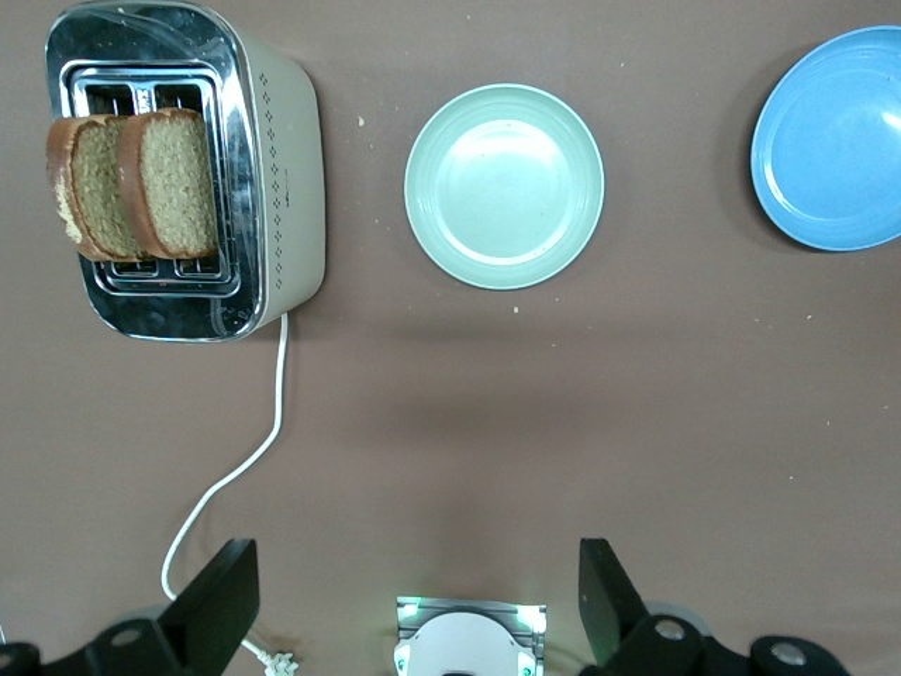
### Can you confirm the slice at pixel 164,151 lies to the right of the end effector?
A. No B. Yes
A. No

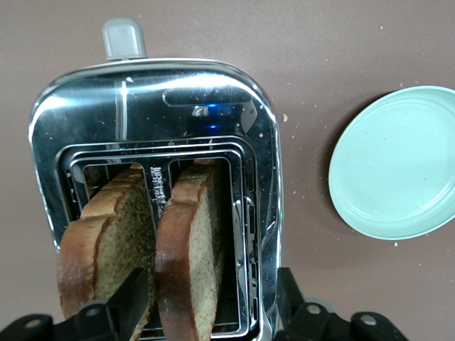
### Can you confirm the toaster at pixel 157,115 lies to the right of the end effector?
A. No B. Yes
A. No

